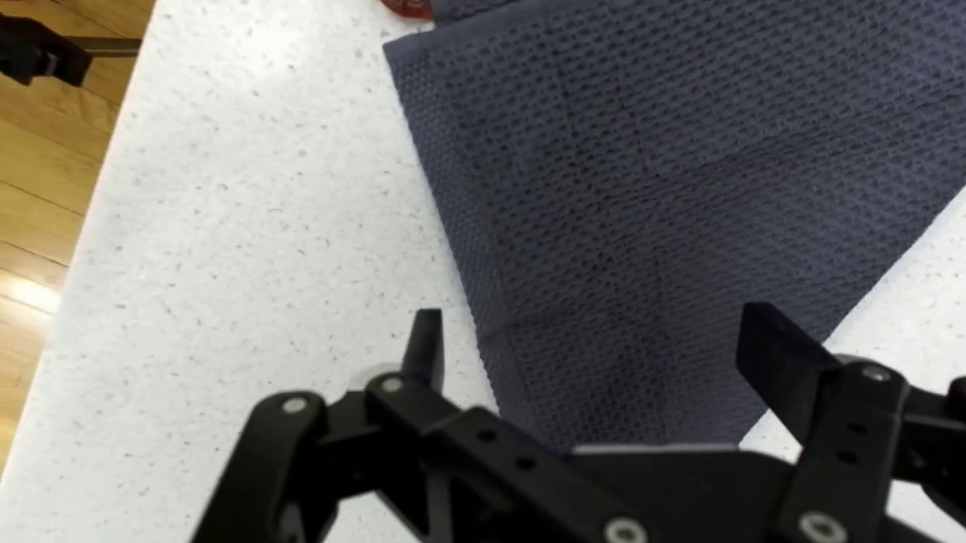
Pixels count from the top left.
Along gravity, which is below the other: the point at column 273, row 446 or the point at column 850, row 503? The point at column 273, row 446 is lower.
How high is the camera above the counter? The camera is at 22.4 cm.
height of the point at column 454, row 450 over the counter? It's 15.0 cm up.
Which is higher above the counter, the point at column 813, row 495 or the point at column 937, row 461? It's the point at column 813, row 495.
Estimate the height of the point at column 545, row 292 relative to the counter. It's 0.0 cm up.
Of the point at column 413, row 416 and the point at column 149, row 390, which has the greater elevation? The point at column 413, row 416 is higher.
